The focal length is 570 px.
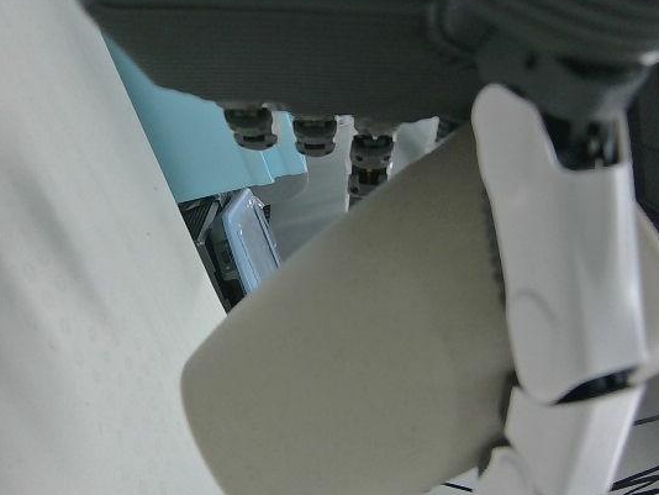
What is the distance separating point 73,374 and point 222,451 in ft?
0.601

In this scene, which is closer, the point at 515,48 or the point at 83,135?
the point at 515,48

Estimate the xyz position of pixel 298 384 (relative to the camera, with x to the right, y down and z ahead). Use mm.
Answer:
(-6, 27, 112)

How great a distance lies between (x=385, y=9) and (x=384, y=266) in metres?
0.048

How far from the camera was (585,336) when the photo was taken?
75 mm

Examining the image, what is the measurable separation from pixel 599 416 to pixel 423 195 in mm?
48

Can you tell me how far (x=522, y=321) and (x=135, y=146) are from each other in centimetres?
41.3

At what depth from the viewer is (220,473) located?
12.1cm

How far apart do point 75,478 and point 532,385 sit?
234 millimetres

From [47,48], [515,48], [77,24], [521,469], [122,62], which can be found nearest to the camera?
[515,48]

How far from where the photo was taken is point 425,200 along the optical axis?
10.8cm

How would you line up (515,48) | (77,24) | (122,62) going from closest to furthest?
(515,48), (77,24), (122,62)

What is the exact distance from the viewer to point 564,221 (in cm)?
7.3

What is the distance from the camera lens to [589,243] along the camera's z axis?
7.3cm

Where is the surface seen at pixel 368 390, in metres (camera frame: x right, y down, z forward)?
(0.007, 0.027, 0.107)

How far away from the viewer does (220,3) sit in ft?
0.240

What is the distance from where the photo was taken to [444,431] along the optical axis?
0.106 m

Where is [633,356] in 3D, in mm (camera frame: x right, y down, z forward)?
(40, 14, 77)

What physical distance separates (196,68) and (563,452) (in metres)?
0.077

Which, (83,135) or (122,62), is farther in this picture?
(122,62)

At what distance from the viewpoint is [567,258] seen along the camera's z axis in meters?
0.074

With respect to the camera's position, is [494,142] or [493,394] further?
[493,394]

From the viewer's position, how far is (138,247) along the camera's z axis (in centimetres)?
39.3
